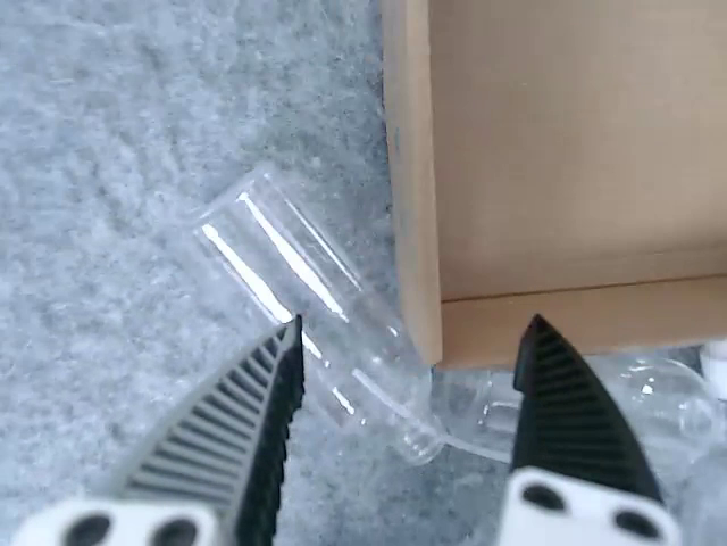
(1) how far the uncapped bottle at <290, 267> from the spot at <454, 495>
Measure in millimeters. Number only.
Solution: 113
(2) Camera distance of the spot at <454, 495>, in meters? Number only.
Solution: 0.205
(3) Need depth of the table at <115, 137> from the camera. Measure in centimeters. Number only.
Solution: 15.6
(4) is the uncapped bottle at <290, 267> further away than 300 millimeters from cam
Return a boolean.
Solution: false
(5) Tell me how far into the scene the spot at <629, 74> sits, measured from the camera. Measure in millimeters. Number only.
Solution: 153
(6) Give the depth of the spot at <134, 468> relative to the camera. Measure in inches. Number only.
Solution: 3.2
